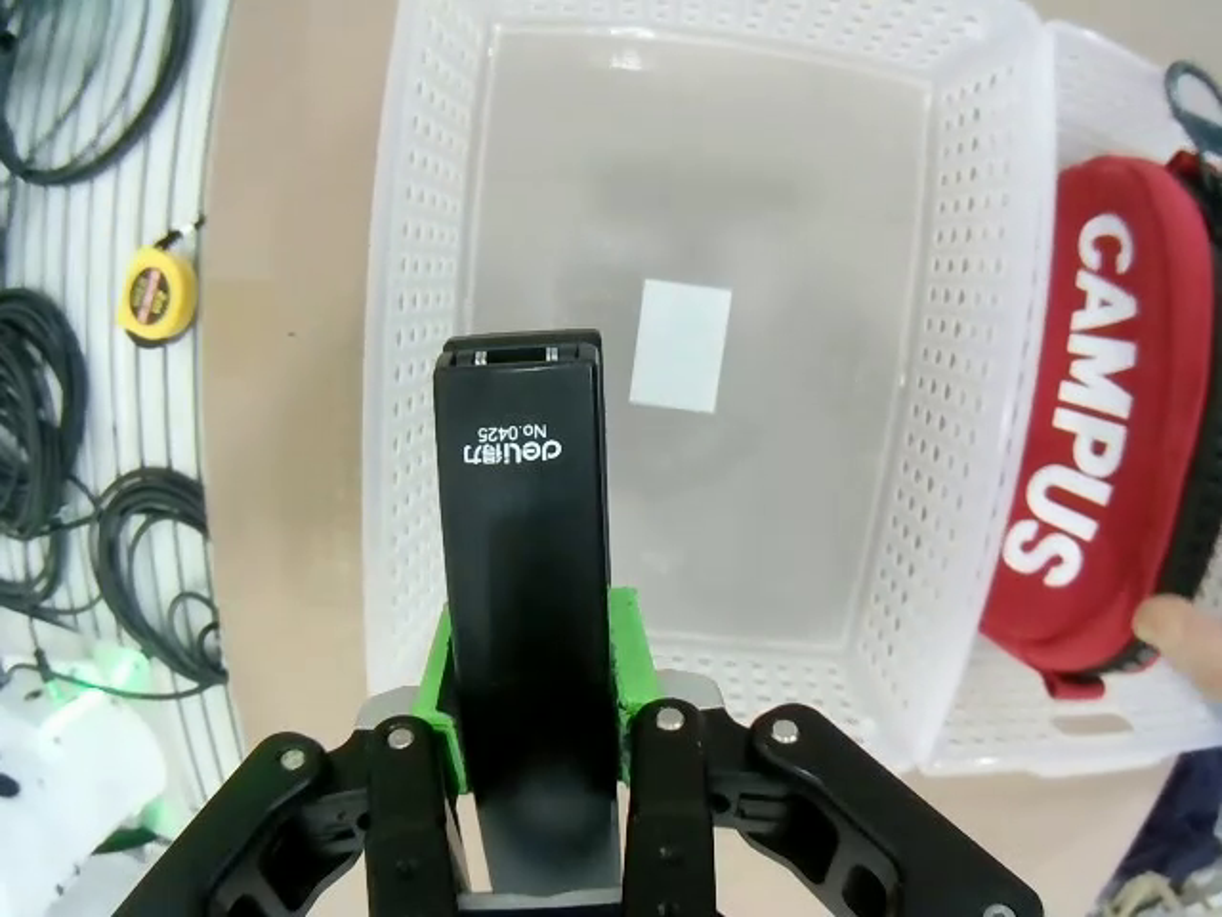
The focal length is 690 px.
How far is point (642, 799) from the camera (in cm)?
8.6
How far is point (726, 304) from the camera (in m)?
0.266
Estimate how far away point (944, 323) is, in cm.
24.3
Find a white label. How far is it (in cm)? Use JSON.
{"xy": [684, 319], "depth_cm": 26.8}
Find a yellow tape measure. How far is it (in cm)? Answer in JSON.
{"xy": [159, 287], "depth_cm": 37.6}
